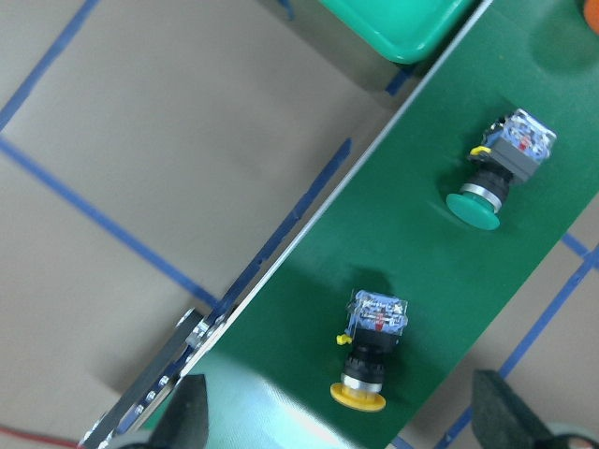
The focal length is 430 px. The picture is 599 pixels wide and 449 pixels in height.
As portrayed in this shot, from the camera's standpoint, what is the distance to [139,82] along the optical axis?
363 millimetres

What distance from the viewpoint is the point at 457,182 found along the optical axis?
30.8cm

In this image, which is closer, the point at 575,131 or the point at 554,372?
the point at 575,131

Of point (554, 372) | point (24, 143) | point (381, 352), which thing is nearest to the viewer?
point (381, 352)

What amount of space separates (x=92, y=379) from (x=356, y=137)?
0.311 meters

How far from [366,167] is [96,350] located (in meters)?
0.276

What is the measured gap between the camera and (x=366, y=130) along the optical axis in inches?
14.88

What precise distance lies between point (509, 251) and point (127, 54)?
34.0 cm

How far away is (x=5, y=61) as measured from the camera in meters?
0.355

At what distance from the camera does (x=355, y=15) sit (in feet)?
1.135

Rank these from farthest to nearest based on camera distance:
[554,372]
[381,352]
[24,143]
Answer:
1. [554,372]
2. [24,143]
3. [381,352]

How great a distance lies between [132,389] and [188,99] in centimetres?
23.4

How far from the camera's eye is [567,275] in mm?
395

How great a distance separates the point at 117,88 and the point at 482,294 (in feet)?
1.090

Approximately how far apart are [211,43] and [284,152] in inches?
4.31

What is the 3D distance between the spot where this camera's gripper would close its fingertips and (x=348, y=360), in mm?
142

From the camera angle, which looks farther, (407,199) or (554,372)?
(554,372)

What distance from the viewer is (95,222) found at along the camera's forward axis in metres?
0.367

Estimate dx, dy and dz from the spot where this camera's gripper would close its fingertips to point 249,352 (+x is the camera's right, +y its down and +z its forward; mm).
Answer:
(-50, 31, 146)

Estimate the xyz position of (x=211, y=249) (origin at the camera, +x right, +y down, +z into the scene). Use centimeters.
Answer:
(-7.8, 2.0, 37.5)

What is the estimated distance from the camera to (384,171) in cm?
30.4

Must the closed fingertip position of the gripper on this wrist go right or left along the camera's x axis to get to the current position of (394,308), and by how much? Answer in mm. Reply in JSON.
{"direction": "right", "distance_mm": 51}

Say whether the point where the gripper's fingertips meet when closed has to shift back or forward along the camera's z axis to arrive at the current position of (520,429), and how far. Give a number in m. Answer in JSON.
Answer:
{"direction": "back", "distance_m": 0.050}

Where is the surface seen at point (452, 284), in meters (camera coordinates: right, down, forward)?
(0.108, 0.042, 0.312)

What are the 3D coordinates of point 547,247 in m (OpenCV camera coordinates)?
(0.178, 0.015, 0.315)

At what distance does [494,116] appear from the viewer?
307mm
